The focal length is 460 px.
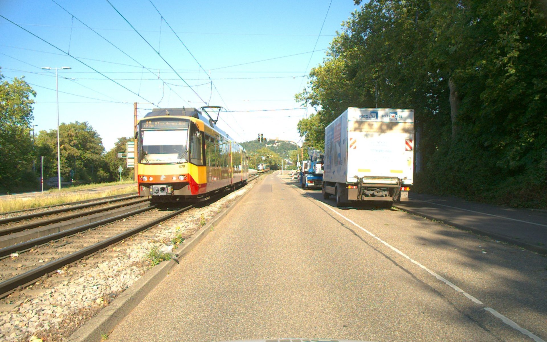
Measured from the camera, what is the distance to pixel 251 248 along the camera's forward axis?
350 inches

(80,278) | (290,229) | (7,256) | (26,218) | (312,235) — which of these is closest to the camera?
(80,278)

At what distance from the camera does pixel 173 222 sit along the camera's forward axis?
13.2 metres

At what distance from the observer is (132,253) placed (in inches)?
319

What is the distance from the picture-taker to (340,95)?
45.1 m

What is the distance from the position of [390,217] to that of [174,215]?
7.13 metres

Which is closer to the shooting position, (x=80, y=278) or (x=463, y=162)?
(x=80, y=278)

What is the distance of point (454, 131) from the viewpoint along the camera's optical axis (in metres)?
24.6

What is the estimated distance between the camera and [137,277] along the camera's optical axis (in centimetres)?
609

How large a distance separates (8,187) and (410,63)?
4773 centimetres

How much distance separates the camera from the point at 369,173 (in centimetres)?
1740

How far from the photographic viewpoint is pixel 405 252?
8696mm

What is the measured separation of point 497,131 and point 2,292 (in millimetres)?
19664

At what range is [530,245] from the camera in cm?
965

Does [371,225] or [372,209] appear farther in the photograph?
[372,209]

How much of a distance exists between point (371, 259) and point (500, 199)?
12.3 meters

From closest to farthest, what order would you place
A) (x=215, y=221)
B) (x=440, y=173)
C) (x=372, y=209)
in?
1. (x=215, y=221)
2. (x=372, y=209)
3. (x=440, y=173)

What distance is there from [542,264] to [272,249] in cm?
466

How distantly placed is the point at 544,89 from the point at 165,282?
16195 millimetres

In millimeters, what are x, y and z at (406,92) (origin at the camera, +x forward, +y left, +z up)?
(27676, -7712, 4320)

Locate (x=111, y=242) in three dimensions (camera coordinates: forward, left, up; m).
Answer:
(9.09, 3.29, -1.39)

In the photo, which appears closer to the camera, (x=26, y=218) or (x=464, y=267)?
(x=464, y=267)

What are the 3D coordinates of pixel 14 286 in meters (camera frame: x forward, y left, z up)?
(5.72, 3.27, -1.40)
